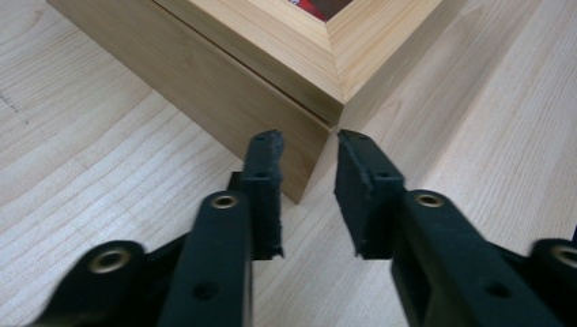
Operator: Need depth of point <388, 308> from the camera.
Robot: 0.140m
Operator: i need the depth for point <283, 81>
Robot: 0.096m
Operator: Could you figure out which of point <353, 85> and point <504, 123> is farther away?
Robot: point <504, 123>
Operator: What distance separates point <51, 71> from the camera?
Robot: 0.181m
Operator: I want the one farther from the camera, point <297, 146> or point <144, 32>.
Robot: point <144, 32>
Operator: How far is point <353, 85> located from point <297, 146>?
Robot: 0.033m
